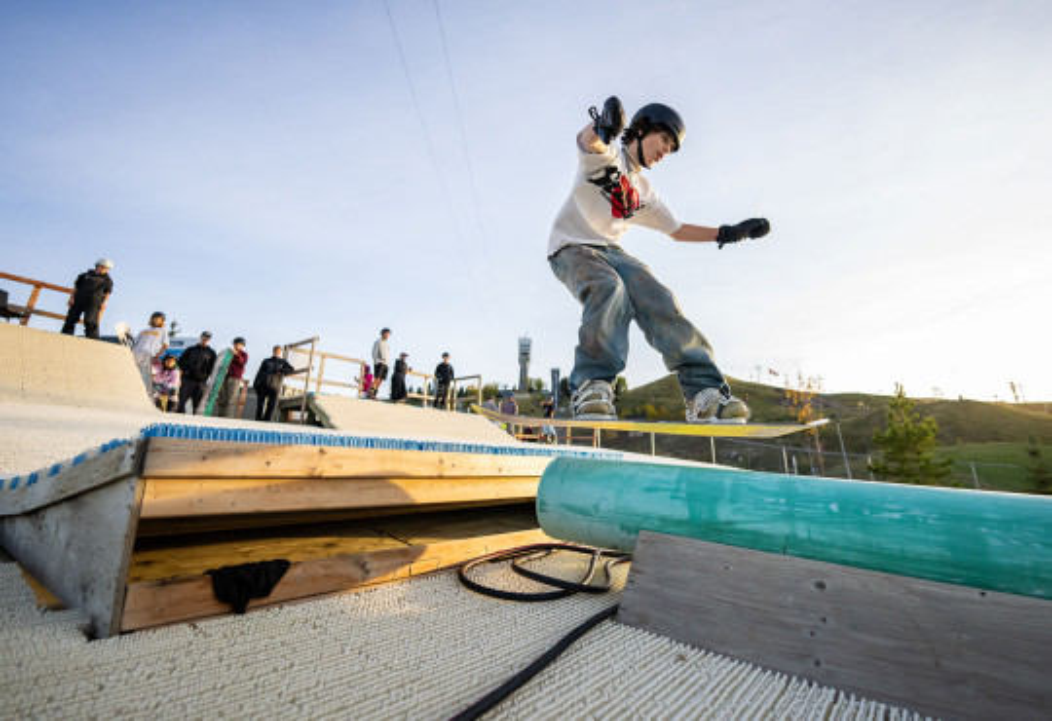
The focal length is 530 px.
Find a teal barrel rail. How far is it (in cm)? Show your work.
Pixel: (807, 521)
Opposite edges: (538, 490), (1049, 544)
Size in pixels = √((1049 - 538)² + (544 - 490)²) = 514 px
Actual size ≈ 172.8 cm
Depth = focal length × actual size / size in pixels = 530 × 172.8 / 514 = 178.2 cm
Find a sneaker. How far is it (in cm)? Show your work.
Pixel: (717, 408)
Opposite edges: (688, 406), (749, 410)
Size in pixels = √((749 - 688)² + (410 - 406)²) = 61 px
Actual size ≈ 36.5 cm
Depth = focal length × actual size / size in pixels = 530 × 36.5 / 61 = 317.1 cm
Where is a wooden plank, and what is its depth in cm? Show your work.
Pixel: (324, 566)
Opposite edges: (125, 605), (534, 527)
Size in pixels = √((534 - 125)² + (605 - 527)²) = 416 px
Actual size ≈ 171.4 cm
Depth = focal length × actual size / size in pixels = 530 × 171.4 / 416 = 218.4 cm
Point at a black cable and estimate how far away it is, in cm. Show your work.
Pixel: (540, 575)
Opposite edges: (458, 575), (630, 558)
Size in pixels = √((630 - 458)² + (575 - 558)²) = 173 px
Actual size ≈ 70.3 cm
Depth = focal length × actual size / size in pixels = 530 × 70.3 / 173 = 215.4 cm
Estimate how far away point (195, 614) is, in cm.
176.4
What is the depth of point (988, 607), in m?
1.48
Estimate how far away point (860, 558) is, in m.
1.70
